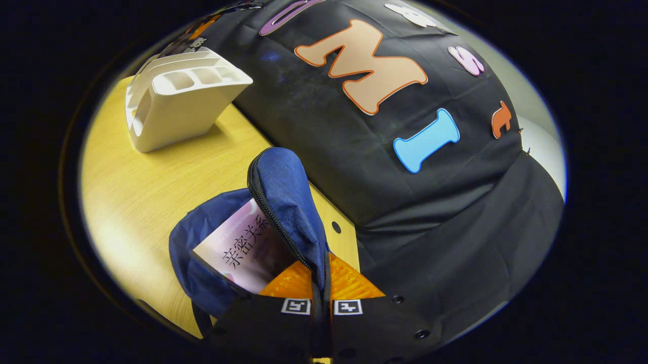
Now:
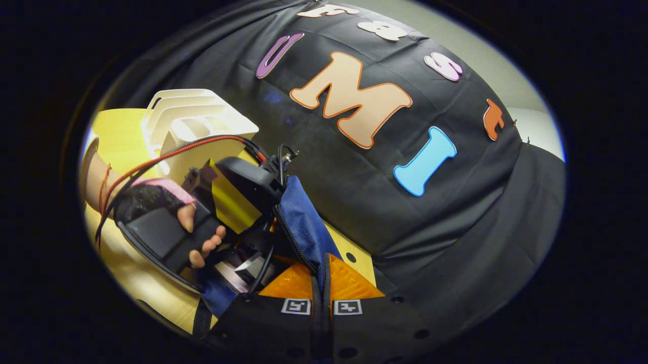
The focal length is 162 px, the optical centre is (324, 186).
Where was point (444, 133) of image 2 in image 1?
[451, 117]
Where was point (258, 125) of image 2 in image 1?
[252, 77]
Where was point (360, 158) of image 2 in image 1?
[361, 123]
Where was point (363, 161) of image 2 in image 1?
[363, 126]
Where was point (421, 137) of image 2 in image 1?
[429, 116]
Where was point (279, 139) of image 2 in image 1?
[273, 95]
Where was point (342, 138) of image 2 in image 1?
[345, 100]
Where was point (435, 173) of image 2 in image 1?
[434, 153]
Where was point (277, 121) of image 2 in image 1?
[274, 76]
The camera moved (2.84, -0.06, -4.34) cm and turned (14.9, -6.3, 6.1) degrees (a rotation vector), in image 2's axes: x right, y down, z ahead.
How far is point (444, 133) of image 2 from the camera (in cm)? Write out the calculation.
In image 1: (451, 117)
Lens distortion: too large to triangulate
Depth ≈ 45.4 cm
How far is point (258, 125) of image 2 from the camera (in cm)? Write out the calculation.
In image 1: (252, 77)
Lens distortion: too large to triangulate
Depth ≈ 58.1 cm
